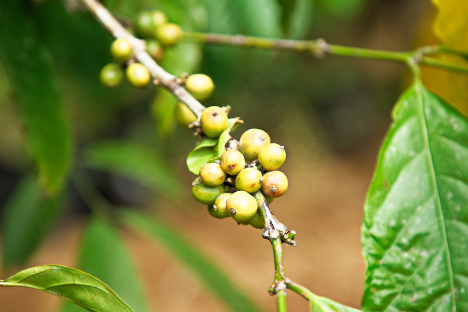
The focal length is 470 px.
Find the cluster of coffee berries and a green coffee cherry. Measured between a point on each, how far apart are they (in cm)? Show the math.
Cluster of coffee berries: at (239, 172), depth ≈ 20.2 cm
Green coffee cherry: at (205, 192), depth ≈ 20.6 cm
Difference across the image ≈ 1.7 cm
Depth difference = 20.6 - 20.2 = 0.4 cm
Straight-line distance = √(difference across the image² + depth difference²) = √(1.7² + 0.4²) = 1.7 cm
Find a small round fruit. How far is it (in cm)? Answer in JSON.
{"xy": [241, 206], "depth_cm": 18.9}
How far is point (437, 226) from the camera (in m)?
0.26
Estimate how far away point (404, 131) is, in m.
0.29
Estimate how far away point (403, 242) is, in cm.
25.8
